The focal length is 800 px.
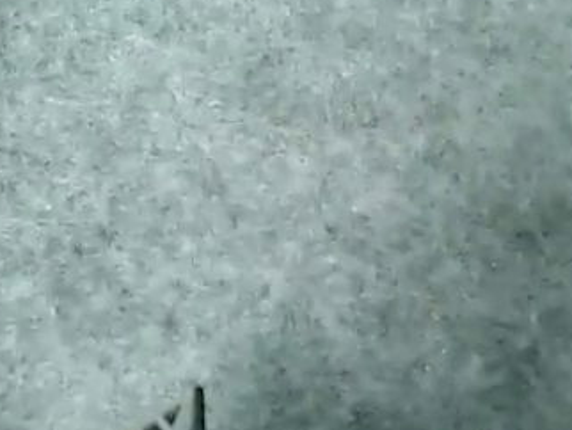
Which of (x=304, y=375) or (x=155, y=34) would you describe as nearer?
(x=304, y=375)

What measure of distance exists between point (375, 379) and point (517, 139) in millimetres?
60

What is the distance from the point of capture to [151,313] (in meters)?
0.159

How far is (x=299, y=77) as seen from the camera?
0.176 metres

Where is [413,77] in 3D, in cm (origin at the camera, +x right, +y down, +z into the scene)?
(2.7, -3.0, 17.6)

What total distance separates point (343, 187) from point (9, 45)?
0.080m

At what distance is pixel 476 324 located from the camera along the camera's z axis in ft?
0.518

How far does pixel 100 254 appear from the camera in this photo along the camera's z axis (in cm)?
16.3

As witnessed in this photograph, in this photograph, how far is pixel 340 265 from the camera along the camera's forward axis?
0.532ft

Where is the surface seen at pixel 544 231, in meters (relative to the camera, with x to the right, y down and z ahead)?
(0.053, 0.004, 0.164)

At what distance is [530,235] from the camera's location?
0.164 m

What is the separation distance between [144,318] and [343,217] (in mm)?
45

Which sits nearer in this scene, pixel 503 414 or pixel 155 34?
pixel 503 414

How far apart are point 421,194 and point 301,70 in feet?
0.125

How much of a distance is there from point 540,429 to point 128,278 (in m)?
0.086

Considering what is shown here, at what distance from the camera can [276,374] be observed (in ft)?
0.507

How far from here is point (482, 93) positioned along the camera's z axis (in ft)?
0.573

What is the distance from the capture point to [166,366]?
0.155 m

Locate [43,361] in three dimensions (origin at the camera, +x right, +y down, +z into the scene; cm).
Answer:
(-4.7, 2.9, 15.5)
